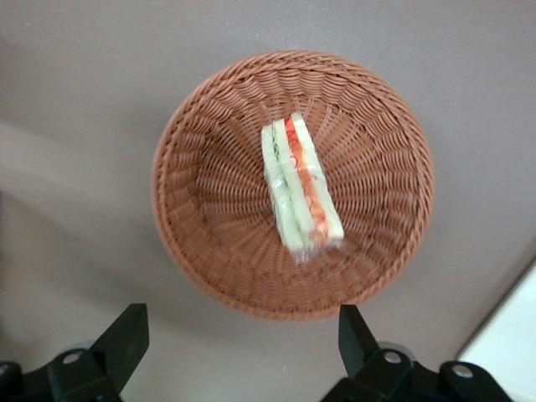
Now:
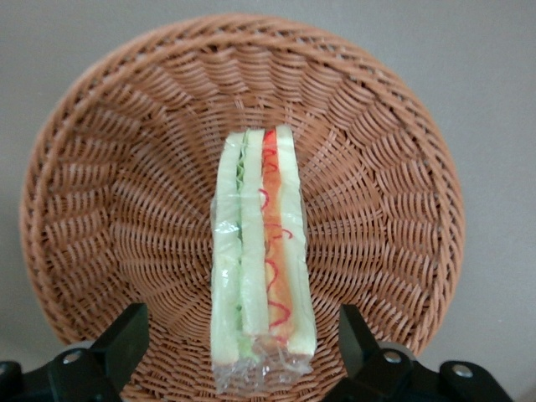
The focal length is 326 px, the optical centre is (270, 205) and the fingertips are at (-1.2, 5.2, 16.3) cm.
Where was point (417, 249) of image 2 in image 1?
[404, 169]
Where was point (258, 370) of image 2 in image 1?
[314, 250]
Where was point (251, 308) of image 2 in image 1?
[303, 218]
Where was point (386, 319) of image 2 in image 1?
[396, 222]
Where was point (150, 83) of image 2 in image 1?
[208, 110]
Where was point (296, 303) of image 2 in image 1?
[327, 211]
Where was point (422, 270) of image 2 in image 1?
[410, 182]
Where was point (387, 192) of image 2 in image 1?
[375, 137]
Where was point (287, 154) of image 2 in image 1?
[302, 130]
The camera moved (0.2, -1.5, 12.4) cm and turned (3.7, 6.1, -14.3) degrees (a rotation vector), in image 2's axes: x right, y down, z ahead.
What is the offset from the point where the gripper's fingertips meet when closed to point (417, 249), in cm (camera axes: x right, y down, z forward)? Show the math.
In image 1: (404, 169)
Lens distortion: small
Without the rotation = (404, 169) rotated by (-3.7, -6.1, 14.3) degrees = (367, 220)
Parallax in x = 367 - 417 = -50 px
Pixels from centre = 367 - 270 = 97 px
Depth = (focal length * move right - pixels from centre * move ahead) / parallax = (326 * 0.2 - 97 * 12.4) / (-50) = (65.2 - 1202.8) / (-50) = -1137.6 / (-50) = 22.8 cm
Right of the camera = (x - centre x) * depth / focal length = (417 - 270) * 22.8 / 326 = 10.3 cm
Down from the camera = (y - centre y) * depth / focal length = (249 - 205) * 22.8 / 326 = 3.1 cm
From the fingertips = (right, down, depth) - fingertips = (10.3, 3.1, 22.8) - (-1.2, 5.2, 16.3) = (11.5, -2.1, 6.5) cm
Is that point where the fingertips would close? no
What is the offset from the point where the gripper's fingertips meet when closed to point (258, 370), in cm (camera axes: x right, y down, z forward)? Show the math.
In image 1: (314, 250)
Lens distortion: small
Without the rotation = (314, 250) rotated by (-3.7, -6.1, 14.3) degrees = (265, 276)
Parallax in y = 276 - 370 = -94 px
Pixels from centre = 276 - 205 = 71 px
Depth = (focal length * move down - pixels from centre * move ahead) / parallax = (326 * (-1.5) - 71 * 12.4) / (-94) = (-489 - 880.4) / (-94) = -1369.4 / (-94) = 14.6 cm
Right of the camera = (x - centre x) * depth / focal length = (258 - 270) * 14.6 / 326 = -0.5 cm
Down from the camera = (y - centre y) * depth / focal length = (370 - 205) * 14.6 / 326 = 7.4 cm
From the fingertips = (right, down, depth) - fingertips = (-0.5, 7.4, 14.6) - (-1.2, 5.2, 16.3) = (0.7, 2.2, -1.7) cm
Is that point where the fingertips would close? no
